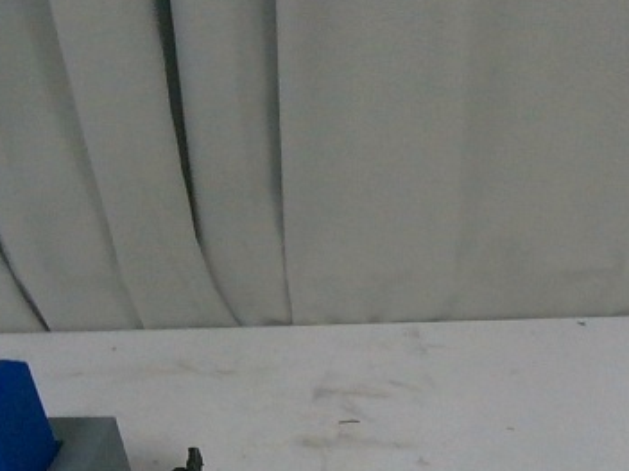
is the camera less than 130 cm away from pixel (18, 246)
yep
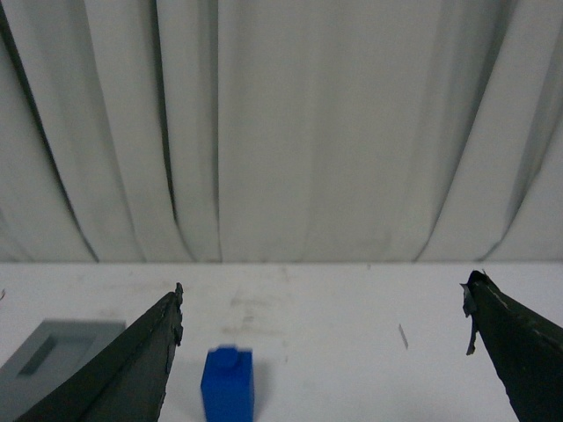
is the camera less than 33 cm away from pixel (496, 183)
nope
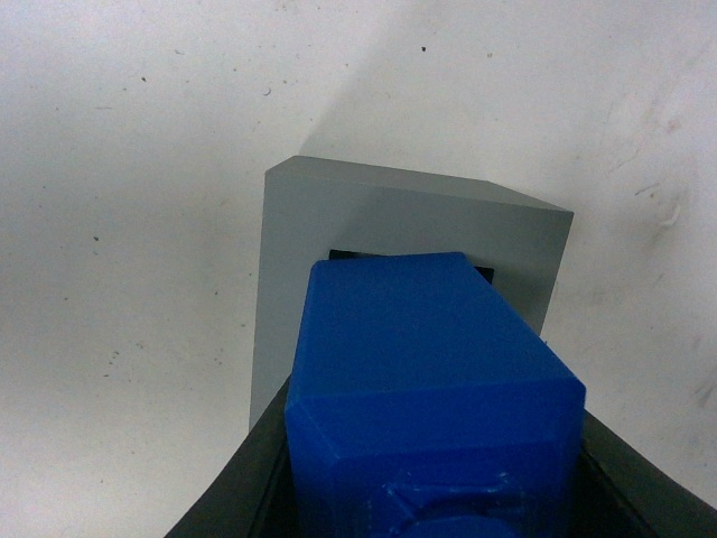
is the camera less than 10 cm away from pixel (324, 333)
yep
